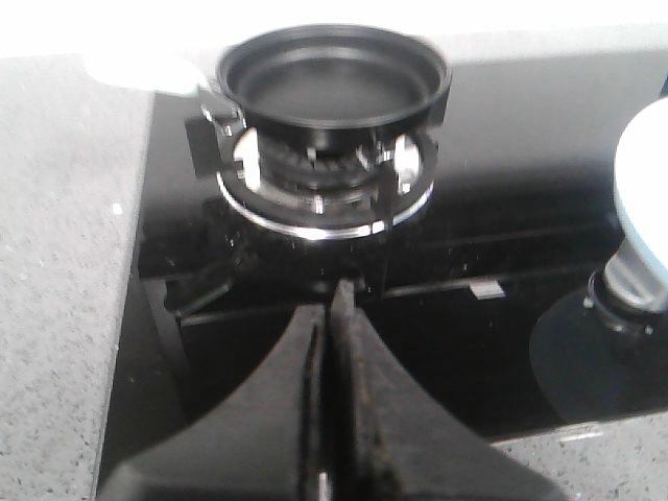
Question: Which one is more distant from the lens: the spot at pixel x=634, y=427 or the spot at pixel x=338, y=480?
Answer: spot at pixel x=634, y=427

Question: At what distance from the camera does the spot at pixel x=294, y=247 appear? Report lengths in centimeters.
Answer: 35.4

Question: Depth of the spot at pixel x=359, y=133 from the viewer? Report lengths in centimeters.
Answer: 31.2

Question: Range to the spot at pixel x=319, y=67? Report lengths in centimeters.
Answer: 42.7

